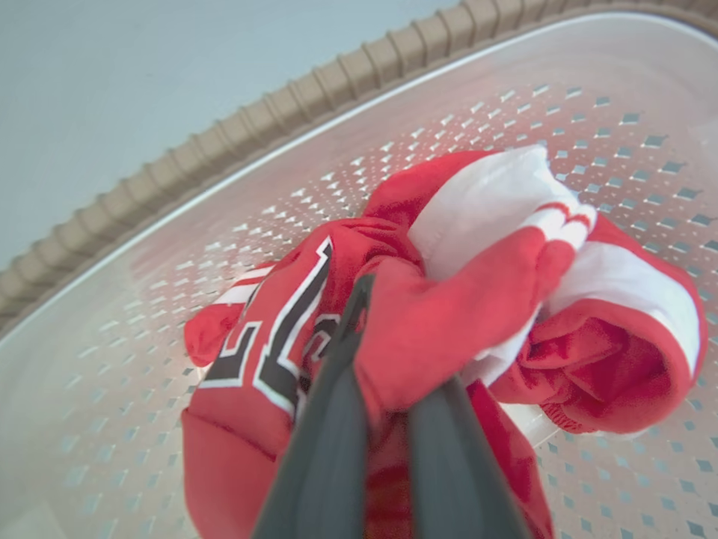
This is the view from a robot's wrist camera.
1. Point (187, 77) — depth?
23.8 centimetres, roughly.
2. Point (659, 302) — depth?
10.7 centimetres, roughly.
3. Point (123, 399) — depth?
16.5 centimetres, roughly.
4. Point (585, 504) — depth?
18.9 centimetres, roughly.
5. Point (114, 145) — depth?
24.0 centimetres, roughly.
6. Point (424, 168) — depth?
15.0 centimetres, roughly.
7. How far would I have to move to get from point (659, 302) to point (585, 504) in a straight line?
Close to 14.7 centimetres.
